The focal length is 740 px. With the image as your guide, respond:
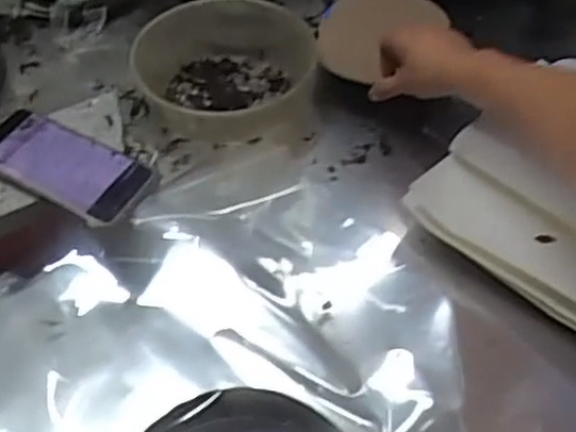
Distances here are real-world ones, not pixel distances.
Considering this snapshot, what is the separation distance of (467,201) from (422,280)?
0.083 m

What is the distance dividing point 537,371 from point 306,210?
0.246m

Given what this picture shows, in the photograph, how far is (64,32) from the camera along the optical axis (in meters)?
0.936

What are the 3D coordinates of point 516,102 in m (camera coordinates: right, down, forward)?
(0.185, -0.094, 0.623)

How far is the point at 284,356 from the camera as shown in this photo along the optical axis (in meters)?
0.634

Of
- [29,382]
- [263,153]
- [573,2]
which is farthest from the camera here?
[573,2]

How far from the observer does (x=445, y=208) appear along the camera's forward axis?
691 mm

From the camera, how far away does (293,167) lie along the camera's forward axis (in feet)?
2.547

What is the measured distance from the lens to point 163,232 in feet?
2.325

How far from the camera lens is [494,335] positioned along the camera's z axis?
64.8 cm

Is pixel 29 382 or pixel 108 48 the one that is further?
pixel 108 48

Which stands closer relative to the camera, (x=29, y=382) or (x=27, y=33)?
(x=29, y=382)

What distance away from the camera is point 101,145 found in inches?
26.52

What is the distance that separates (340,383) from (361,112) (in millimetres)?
320

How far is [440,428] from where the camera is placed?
2.026 ft

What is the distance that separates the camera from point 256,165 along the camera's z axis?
0.773 m

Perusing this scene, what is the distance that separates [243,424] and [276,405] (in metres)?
0.028

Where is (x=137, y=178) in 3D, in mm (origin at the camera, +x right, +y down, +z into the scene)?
(-132, -33, 640)

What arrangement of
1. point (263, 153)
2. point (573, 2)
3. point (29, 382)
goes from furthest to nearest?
point (573, 2)
point (263, 153)
point (29, 382)

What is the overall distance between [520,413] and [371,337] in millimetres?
128

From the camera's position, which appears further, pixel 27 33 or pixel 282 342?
pixel 27 33

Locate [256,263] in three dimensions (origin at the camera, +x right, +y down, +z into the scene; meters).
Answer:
(-0.031, 0.043, 0.691)

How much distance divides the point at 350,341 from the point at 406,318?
0.054m
